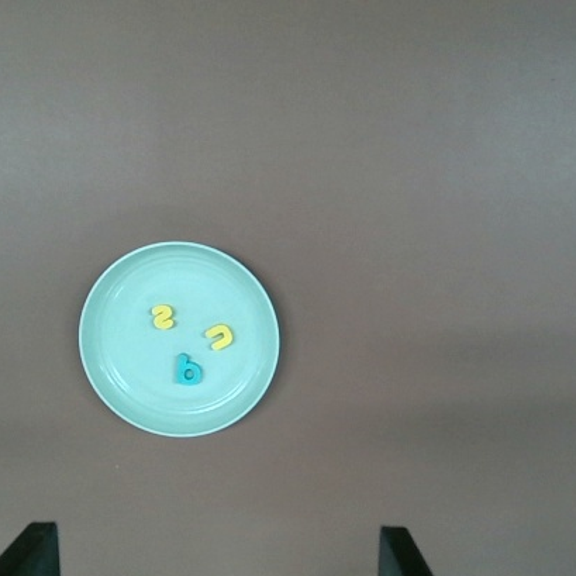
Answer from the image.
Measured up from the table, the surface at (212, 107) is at 0cm.
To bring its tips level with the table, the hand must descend 40cm.
